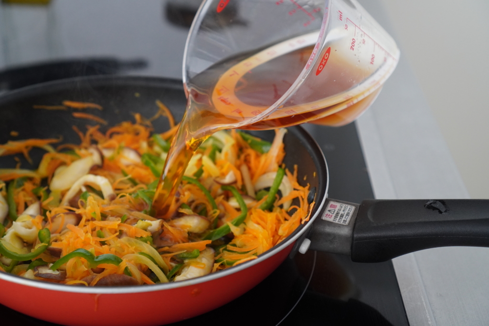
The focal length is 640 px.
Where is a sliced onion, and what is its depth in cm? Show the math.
Pixel: (91, 180)
Opposite edges: (64, 194), (111, 184)
Apparent size = √((111 − 64)² + (194 − 184)²) = 48 px
Real size ≈ 4.1 cm
Distance from the camera = focal length × real size / apparent size = 640 × 4.1 / 48 = 54.7 cm
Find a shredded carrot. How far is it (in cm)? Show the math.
Pixel: (190, 246)
Opposite edges: (167, 249), (211, 241)
Apparent size = √((211 − 167)² + (249 − 241)²) = 45 px
Real size ≈ 3.3 cm
Distance from the camera = focal length × real size / apparent size = 640 × 3.3 / 45 = 46.9 cm
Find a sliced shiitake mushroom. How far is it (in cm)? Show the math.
Pixel: (116, 280)
Opposite edges: (88, 283), (136, 280)
Apparent size = √((136 − 88)² + (283 − 280)²) = 48 px
Real size ≈ 3.2 cm
Distance from the camera = focal length × real size / apparent size = 640 × 3.2 / 48 = 42.7 cm
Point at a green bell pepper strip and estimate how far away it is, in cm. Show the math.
Pixel: (88, 258)
Opposite edges: (53, 264), (122, 258)
Apparent size = √((122 − 53)² + (264 − 258)²) = 69 px
Real size ≈ 4.7 cm
Distance from the camera = focal length × real size / apparent size = 640 × 4.7 / 69 = 43.6 cm
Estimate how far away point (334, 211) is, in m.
0.47
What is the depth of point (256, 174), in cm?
56.7
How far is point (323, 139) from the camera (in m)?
0.64
